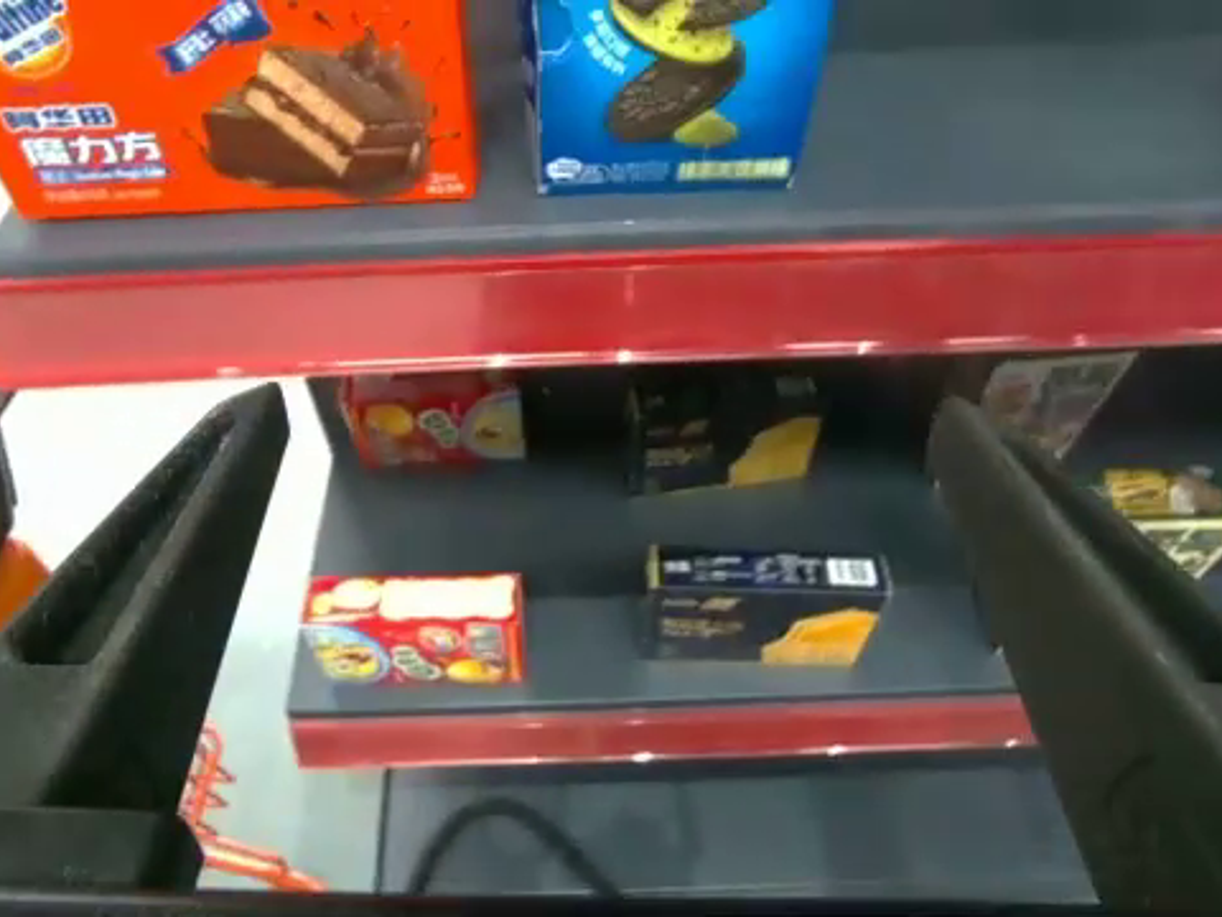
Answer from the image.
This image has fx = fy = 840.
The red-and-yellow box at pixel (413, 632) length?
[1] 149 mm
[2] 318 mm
1
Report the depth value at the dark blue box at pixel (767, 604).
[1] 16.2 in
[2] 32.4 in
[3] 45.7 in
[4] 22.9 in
4
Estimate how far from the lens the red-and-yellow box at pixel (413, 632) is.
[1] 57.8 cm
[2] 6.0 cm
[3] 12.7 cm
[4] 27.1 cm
1
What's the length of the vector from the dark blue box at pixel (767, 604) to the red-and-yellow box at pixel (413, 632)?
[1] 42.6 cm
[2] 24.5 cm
2
